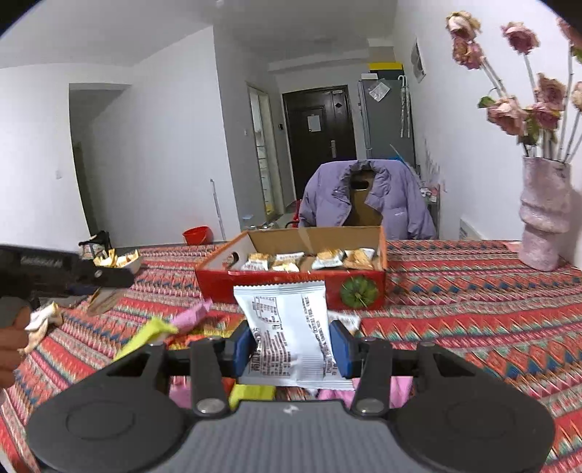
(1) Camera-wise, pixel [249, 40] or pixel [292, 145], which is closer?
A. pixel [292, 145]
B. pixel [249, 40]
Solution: B
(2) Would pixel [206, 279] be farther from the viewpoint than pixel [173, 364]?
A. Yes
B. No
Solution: A
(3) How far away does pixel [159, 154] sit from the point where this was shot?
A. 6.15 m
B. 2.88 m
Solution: B
